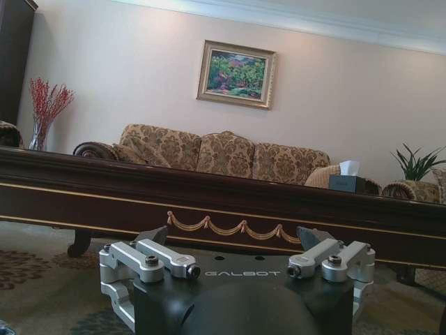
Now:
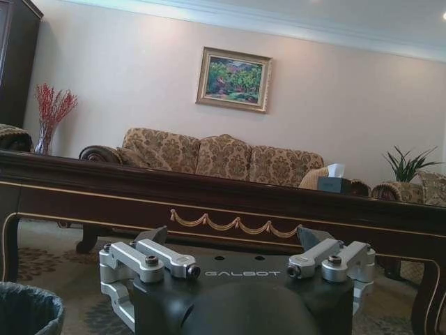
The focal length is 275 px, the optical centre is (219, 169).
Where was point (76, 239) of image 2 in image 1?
[68, 241]
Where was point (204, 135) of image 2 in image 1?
[205, 132]
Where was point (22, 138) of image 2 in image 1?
[9, 133]
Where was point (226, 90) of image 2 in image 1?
[228, 85]
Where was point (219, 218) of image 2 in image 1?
[223, 221]
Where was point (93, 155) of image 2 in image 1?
[88, 152]
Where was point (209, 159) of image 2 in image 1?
[210, 157]
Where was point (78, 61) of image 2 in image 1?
[74, 55]
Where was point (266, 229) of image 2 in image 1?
[276, 234]
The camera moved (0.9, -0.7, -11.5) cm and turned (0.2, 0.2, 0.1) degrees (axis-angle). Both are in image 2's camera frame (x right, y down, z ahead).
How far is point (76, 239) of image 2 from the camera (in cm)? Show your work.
In image 1: (68, 241)
Lens distortion: small
With the camera's turn undone = (68, 241) rotated by (-0.2, -0.2, -0.1) degrees = (67, 242)
Disparity in x = 67 - 76 = -9 px, too small to triangulate
Depth ~ 183.1 cm
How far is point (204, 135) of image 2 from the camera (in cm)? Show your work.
In image 1: (205, 132)
Lens distortion: small
With the camera's turn undone = (205, 132) rotated by (-0.2, -0.2, -0.1) degrees = (204, 133)
Disparity in y = 133 - 135 = -2 px, too small to triangulate
Depth ~ 306.2 cm
